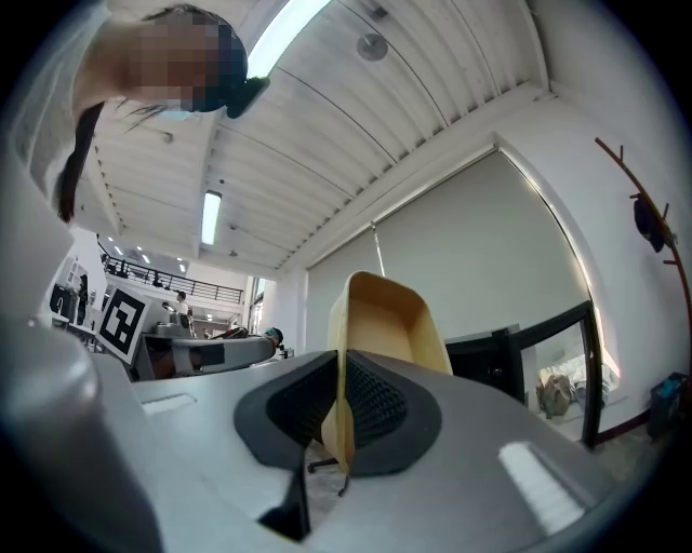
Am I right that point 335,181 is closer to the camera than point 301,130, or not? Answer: no
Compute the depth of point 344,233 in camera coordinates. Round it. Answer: 249cm
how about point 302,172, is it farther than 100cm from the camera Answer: yes
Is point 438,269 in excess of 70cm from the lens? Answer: yes
